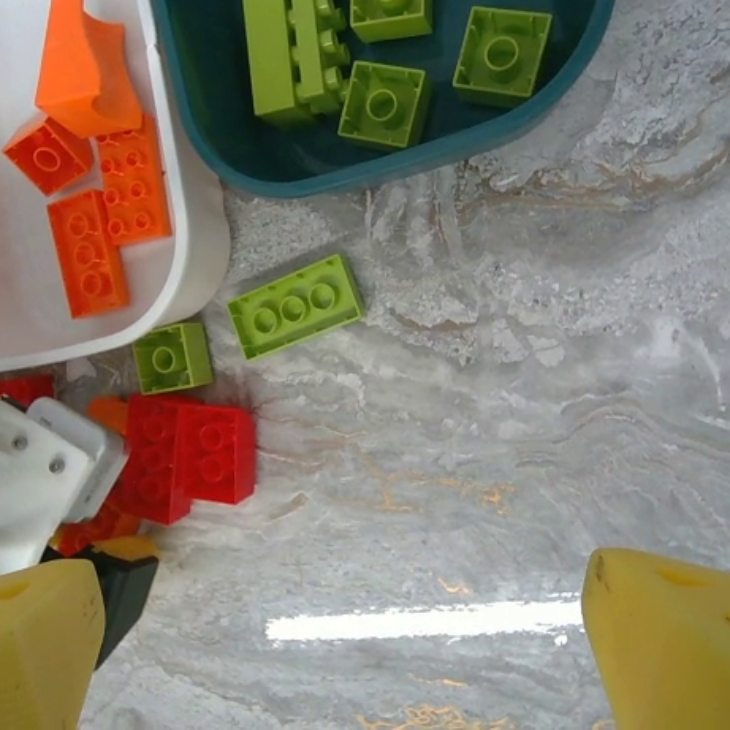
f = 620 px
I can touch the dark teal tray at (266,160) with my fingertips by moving 3.2 cm to the left, 2.9 cm up and 22.7 cm forward.
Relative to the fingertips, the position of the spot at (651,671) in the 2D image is lower.
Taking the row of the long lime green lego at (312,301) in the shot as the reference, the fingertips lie below it.
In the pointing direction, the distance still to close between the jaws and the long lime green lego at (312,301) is 20.4 cm.
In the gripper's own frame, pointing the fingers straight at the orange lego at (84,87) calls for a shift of 11.4 cm to the left and 6.1 cm up.
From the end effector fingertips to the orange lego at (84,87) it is 26.9 cm.
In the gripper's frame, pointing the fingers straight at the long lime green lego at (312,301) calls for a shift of 1.1 cm to the left and 3.2 cm down.
